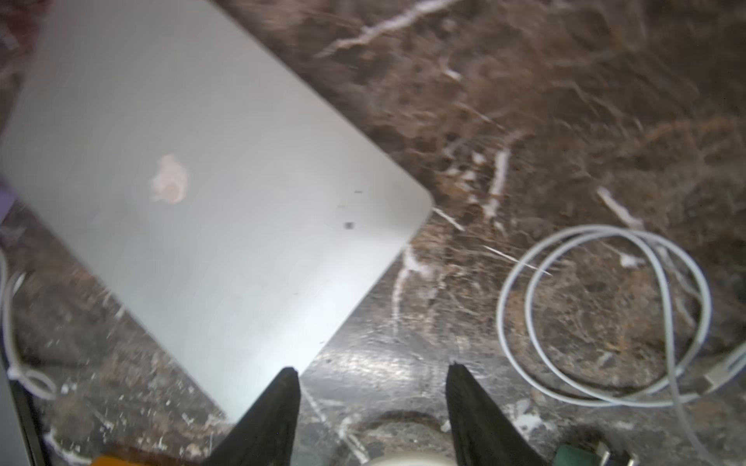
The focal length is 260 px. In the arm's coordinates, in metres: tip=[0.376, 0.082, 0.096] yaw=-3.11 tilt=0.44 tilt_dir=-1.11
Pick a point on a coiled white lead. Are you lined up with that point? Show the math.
Coiled white lead: at (597, 230)
Spot straight below the gripper: (397, 302)
Error right in the picture ≈ 0.115 m
Error up in the picture ≈ 0.048 m
Picture right, in the arm's axes = (cos(yaw), sin(yaw)) = (cos(-3.11), sin(-3.11)) = (-1.000, -0.032)
Picture up, in the arm's axes = (-sin(yaw), cos(yaw)) = (0.032, -1.000)
Move = error right × picture right + error up × picture up = 0.115 × (-1.000, -0.032) + 0.048 × (0.032, -1.000) = (-0.113, -0.052) m
Target = tip + move = (0.376, 0.082) + (-0.113, -0.052) = (0.263, 0.030) m
Length of the move = √((-0.113)² + (-0.052)²) = 0.124 m
Lined up (within 0.02 m)? 0.124 ≥ 0.02, so no
